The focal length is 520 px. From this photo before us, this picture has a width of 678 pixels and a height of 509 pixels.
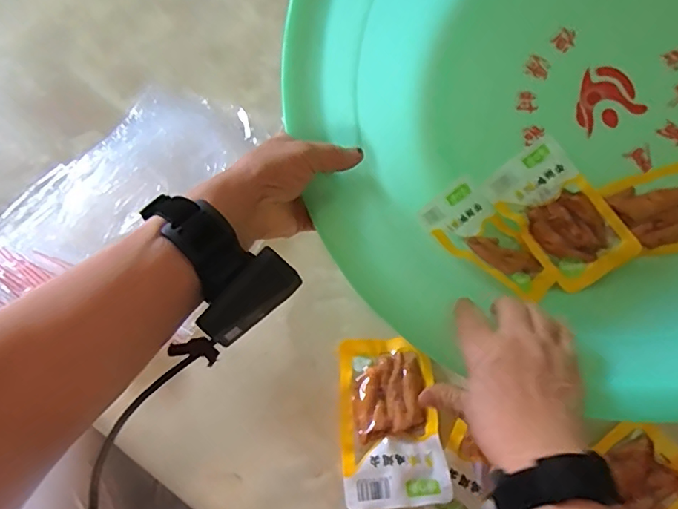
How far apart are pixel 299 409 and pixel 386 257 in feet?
0.504

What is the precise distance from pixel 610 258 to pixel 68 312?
45.6cm

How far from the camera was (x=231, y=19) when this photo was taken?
0.751m

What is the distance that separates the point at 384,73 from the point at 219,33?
353 mm

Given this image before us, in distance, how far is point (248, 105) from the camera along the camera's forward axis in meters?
0.645

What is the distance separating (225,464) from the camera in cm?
42.4

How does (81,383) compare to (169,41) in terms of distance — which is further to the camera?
(169,41)

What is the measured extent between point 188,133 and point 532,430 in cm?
46.7

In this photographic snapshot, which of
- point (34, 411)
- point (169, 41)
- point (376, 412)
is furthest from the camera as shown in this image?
point (169, 41)

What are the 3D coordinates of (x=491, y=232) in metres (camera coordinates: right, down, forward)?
(0.156, -0.022, 0.530)

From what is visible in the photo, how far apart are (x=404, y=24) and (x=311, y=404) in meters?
0.356

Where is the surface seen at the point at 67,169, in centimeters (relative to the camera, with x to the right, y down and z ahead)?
(-29.6, -9.2, 56.4)

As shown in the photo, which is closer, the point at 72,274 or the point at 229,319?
the point at 72,274

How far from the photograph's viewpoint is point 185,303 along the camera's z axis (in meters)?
0.340

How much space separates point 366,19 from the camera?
0.442m

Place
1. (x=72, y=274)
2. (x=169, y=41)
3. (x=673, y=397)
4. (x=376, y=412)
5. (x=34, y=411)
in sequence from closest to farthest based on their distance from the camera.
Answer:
(x=34, y=411) → (x=72, y=274) → (x=673, y=397) → (x=376, y=412) → (x=169, y=41)

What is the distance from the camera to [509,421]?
0.316m

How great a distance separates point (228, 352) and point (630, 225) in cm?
38.9

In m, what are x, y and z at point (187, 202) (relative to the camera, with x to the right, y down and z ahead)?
(-0.102, -0.035, 0.347)

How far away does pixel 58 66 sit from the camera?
653mm

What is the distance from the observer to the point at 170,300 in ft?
1.057

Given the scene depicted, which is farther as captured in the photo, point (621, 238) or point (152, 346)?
point (621, 238)

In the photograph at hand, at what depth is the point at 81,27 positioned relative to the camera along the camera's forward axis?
704 millimetres
